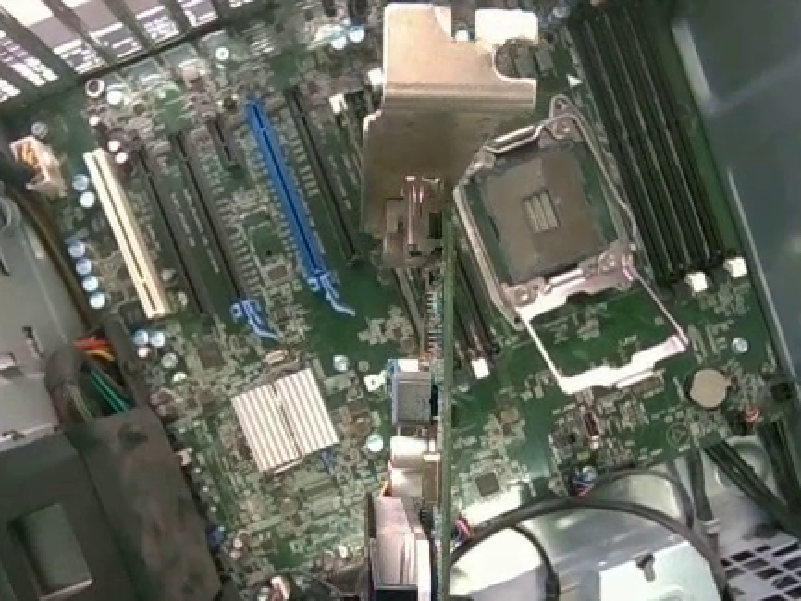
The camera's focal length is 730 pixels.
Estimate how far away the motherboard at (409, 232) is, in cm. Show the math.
True size ≈ 30.6 cm
Opposite edges: (123, 321), (703, 143)
Size in pixels = √((703 - 123)² + (321 - 143)²) = 607 px
Distance from the camera = focal length × true size / size in pixels = 730 × 30.6 / 607 = 36.8 cm
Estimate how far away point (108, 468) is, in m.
0.282
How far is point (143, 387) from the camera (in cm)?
36.6
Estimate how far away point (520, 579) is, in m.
0.398
